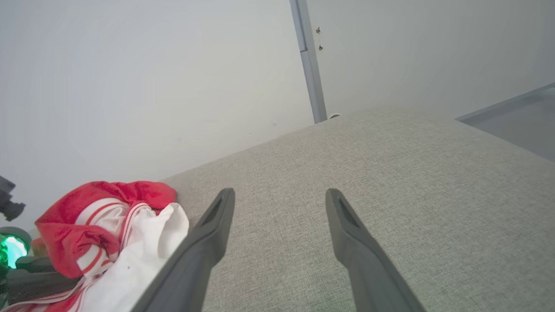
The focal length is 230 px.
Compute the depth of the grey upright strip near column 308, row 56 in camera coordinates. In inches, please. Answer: 22 in
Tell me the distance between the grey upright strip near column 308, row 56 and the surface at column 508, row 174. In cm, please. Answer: 45 cm
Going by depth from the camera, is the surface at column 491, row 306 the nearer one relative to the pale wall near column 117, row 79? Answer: yes
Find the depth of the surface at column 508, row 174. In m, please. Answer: 0.21 m
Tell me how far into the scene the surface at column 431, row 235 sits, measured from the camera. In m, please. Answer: 0.18 m
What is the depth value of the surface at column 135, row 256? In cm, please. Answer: 20 cm
